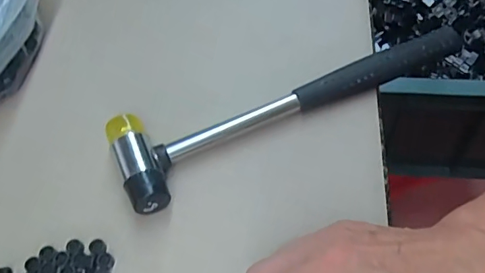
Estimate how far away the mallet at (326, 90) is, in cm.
32.4
